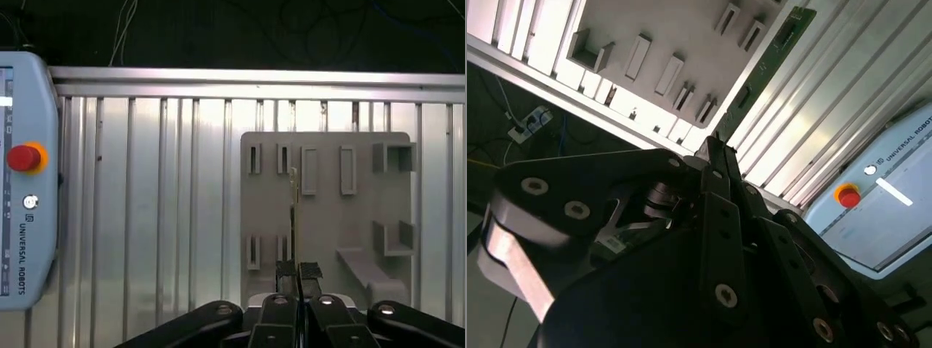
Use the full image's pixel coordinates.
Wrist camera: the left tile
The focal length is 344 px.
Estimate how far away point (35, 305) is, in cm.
41.4
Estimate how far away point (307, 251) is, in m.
0.415
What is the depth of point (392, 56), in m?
1.266
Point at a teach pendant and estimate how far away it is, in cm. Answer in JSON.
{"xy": [24, 192], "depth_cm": 38.5}
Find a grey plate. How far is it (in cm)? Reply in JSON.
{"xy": [323, 219], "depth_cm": 41.5}
